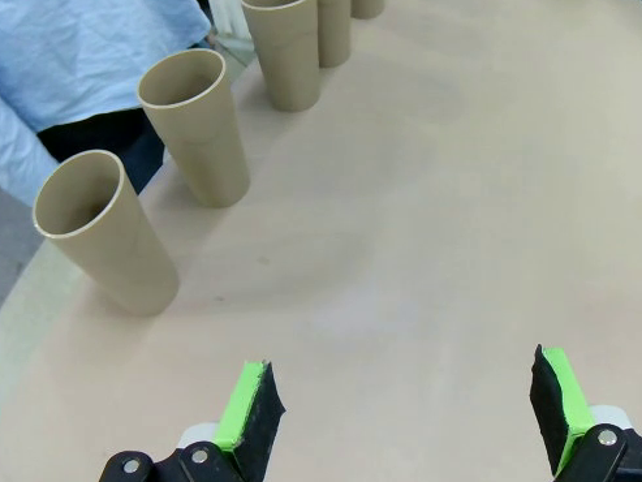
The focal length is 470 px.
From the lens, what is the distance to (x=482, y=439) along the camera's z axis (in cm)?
35.9

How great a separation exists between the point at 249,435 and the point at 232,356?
0.33 meters

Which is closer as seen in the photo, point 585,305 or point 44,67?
point 585,305

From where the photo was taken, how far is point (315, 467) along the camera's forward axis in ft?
1.20

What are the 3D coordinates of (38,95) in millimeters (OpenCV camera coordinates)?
(-381, -188, 532)

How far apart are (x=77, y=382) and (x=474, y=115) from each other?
55.9cm

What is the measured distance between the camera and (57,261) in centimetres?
163.9

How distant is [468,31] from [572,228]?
0.39m

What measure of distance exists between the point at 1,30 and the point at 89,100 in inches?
6.36

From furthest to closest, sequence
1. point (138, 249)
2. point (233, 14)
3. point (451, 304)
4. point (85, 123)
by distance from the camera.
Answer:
1. point (233, 14)
2. point (85, 123)
3. point (451, 304)
4. point (138, 249)

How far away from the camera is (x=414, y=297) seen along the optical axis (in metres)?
0.44

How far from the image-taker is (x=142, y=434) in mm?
393

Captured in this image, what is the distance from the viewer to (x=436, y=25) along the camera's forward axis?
69.0 centimetres

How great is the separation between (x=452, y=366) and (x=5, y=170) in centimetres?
58.1

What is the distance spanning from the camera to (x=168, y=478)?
100 millimetres

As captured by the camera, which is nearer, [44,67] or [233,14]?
[44,67]

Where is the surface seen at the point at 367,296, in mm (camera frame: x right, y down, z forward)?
(44, 53, 448)

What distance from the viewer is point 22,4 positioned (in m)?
0.44

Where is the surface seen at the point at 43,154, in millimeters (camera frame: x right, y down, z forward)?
(-377, -113, 557)

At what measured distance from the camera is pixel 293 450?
0.38 meters

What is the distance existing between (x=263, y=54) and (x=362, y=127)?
0.499ft

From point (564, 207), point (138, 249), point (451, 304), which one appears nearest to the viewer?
point (138, 249)

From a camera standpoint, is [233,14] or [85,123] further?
[233,14]
